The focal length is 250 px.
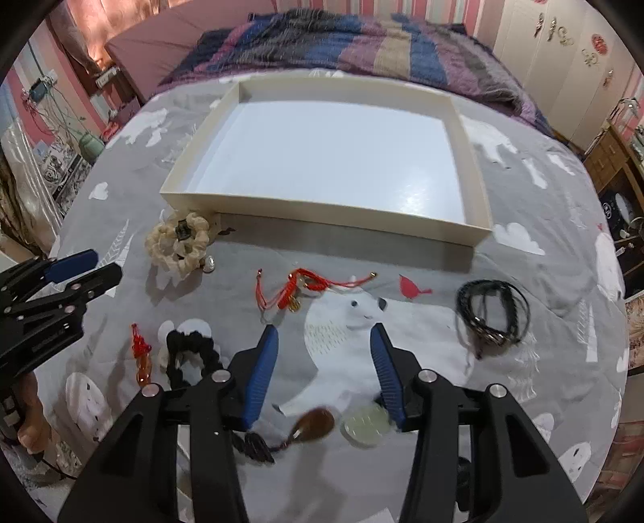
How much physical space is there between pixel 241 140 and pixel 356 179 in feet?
0.522

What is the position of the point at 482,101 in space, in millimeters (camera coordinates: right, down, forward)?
(678, -693, 716)

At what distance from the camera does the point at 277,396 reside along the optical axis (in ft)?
0.560

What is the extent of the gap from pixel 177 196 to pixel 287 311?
0.525 feet

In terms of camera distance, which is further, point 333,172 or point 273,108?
point 273,108

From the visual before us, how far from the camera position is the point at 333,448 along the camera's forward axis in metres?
0.153

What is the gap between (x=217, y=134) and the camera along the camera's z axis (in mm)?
288

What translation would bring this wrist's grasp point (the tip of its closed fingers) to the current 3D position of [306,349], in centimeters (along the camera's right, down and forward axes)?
(-1.4, 2.9, 5.5)

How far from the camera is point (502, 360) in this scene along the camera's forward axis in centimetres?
16.8

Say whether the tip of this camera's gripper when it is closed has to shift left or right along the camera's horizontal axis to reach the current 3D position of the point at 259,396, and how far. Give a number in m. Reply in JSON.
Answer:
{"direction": "left", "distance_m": 0.023}

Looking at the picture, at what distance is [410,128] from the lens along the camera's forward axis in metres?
0.278

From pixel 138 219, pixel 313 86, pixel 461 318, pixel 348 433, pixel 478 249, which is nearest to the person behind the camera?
pixel 348 433

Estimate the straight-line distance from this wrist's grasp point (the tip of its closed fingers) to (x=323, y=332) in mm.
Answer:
62

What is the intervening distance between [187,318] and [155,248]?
7.0 cm

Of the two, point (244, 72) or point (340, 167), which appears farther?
point (244, 72)

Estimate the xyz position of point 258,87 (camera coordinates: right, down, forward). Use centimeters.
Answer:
(-9.9, -27.3, 30.4)

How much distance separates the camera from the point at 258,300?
0.658ft

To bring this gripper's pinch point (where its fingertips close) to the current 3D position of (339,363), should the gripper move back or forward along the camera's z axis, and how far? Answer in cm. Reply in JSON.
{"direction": "forward", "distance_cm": 5.0}

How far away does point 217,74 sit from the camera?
0.912 metres

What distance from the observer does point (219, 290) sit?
8.09 inches

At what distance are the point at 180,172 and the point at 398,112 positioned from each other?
29.6 cm

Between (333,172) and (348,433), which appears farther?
(333,172)

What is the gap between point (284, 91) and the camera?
30.5cm

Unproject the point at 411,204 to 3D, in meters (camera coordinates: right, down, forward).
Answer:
(0.088, -0.060, 0.231)

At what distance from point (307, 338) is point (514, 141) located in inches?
16.66

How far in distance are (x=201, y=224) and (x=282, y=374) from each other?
145mm

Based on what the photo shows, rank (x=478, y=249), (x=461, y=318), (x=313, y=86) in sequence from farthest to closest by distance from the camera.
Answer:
(x=313, y=86), (x=478, y=249), (x=461, y=318)
